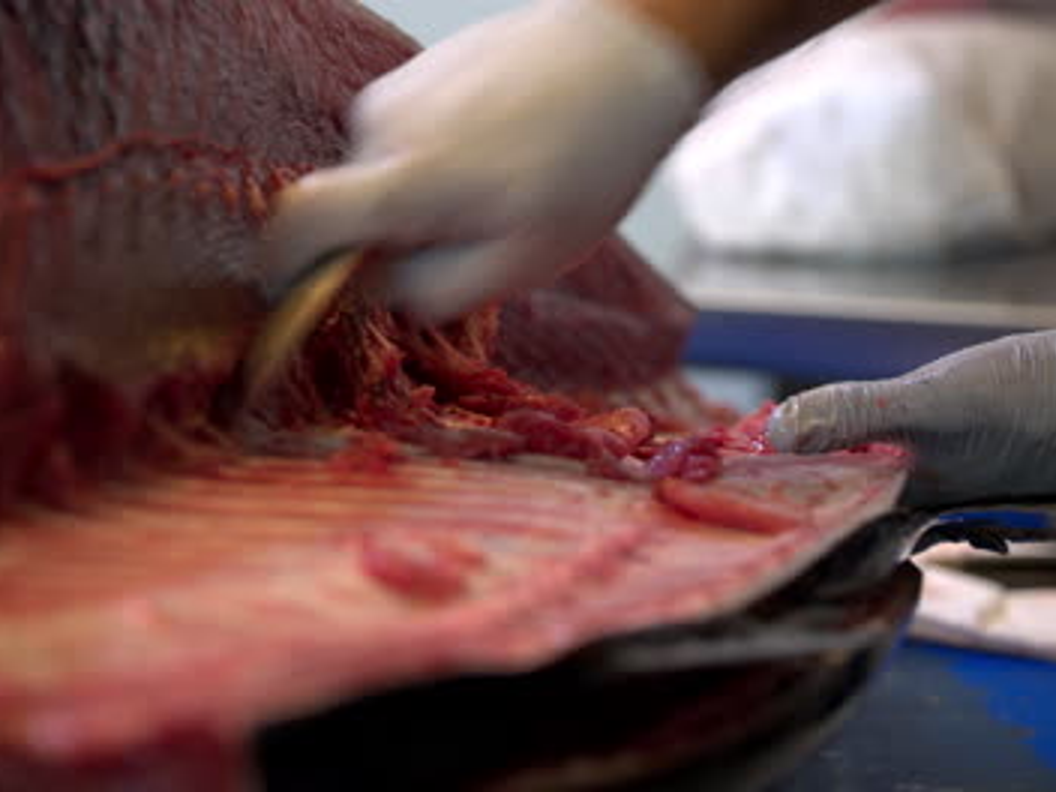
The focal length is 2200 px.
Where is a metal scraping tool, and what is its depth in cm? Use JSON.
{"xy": [298, 316], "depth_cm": 100.8}
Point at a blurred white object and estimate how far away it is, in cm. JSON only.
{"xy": [1015, 616], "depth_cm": 138.2}
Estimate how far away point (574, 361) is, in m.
1.423
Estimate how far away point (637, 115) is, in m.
1.040
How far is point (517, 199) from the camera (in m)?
1.018
